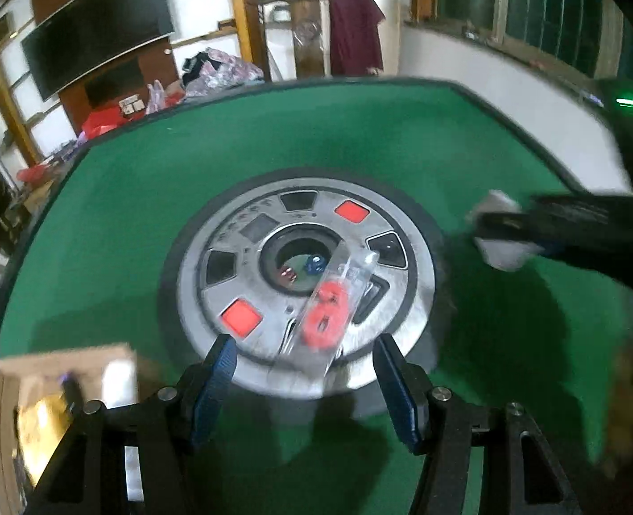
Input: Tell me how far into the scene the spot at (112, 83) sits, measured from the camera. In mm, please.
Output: 1268mm
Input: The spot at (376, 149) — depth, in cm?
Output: 29.3cm
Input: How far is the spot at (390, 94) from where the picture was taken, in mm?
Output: 415mm
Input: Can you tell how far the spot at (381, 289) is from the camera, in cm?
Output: 18.3cm
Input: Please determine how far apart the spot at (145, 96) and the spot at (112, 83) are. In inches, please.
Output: 12.1in
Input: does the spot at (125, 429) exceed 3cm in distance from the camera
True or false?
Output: True
